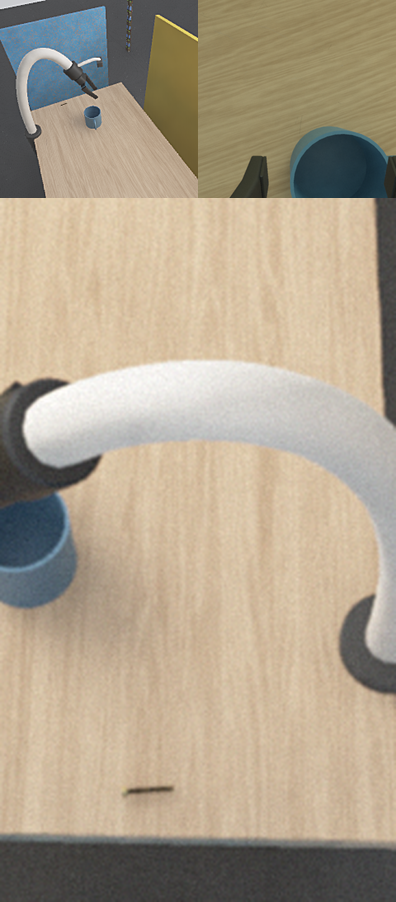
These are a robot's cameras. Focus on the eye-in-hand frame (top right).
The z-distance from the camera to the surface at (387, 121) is 34.9 cm.
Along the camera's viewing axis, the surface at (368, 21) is 35.4 cm out.
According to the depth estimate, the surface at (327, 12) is 35.3 cm from the camera.
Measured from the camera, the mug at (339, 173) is 34.1 cm away.
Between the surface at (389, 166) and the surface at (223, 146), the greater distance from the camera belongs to the surface at (223, 146).
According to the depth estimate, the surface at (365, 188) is 32.3 cm from the camera.
